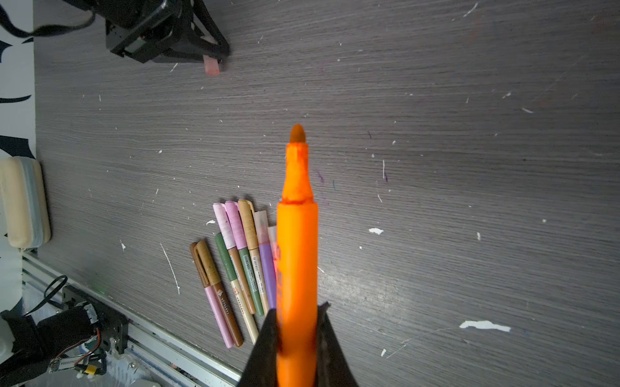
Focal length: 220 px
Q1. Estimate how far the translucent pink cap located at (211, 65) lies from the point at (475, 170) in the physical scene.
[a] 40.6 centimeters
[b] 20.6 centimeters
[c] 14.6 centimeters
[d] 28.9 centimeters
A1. d

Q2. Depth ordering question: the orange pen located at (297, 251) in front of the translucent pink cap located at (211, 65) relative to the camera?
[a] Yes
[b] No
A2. a

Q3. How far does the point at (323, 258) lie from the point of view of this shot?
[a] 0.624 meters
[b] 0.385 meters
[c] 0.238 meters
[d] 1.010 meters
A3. c

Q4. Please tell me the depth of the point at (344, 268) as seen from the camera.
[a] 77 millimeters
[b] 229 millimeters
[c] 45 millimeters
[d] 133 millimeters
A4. b

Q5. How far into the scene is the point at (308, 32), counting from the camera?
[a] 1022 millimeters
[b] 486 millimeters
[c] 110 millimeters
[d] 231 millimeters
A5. d

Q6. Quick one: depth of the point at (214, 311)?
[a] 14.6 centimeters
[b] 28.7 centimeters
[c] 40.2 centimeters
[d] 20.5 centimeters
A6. b

